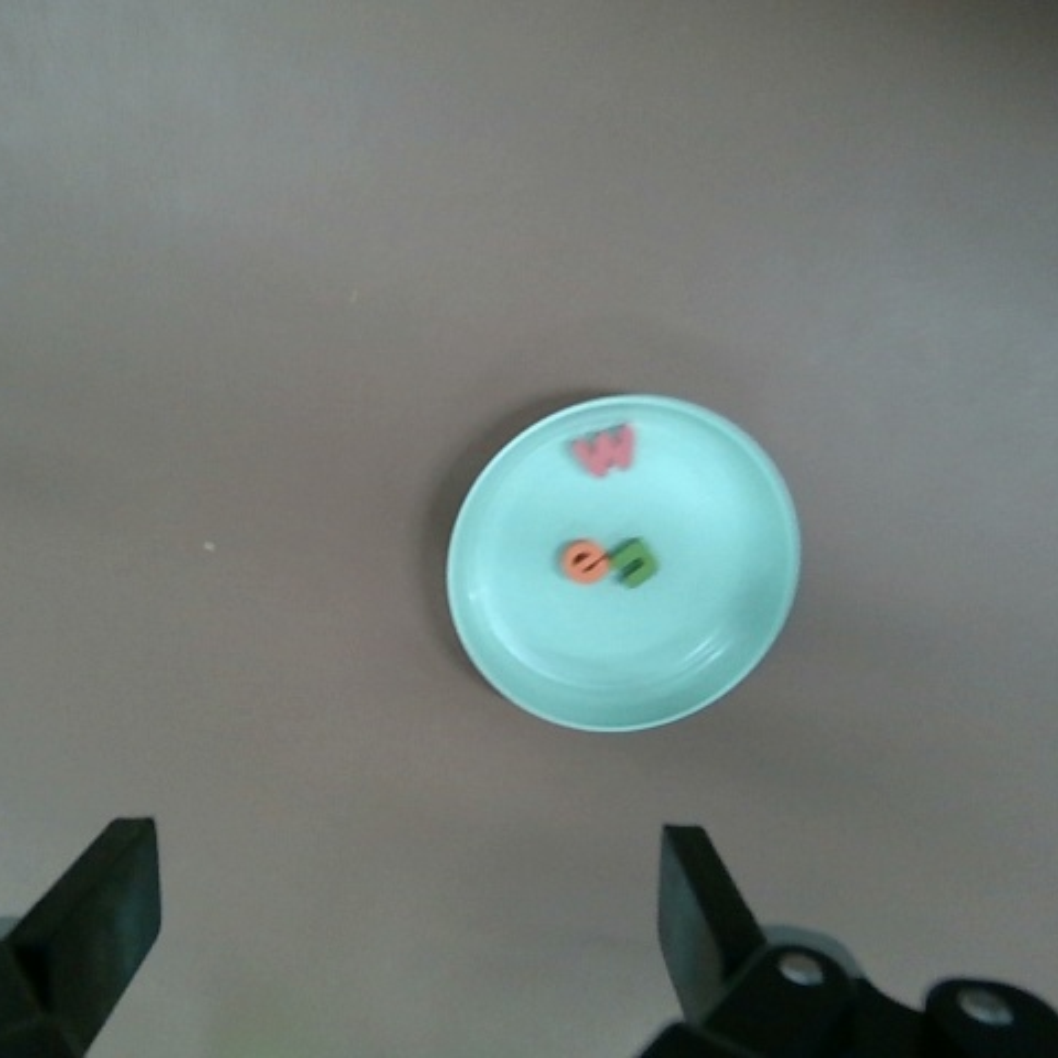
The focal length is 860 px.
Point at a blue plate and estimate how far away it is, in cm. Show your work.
Position in the image: (635, 649)
Opposite edges: (448, 564), (799, 564)
Size in the image = 799 - 448 = 351 px
True size ≈ 19.8 cm
Distance = focal length * true size / size in the image = 860 * 19.8 / 351 = 48.5 cm
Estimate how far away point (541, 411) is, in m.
0.477
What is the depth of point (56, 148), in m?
0.430
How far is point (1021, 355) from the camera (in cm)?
48.1
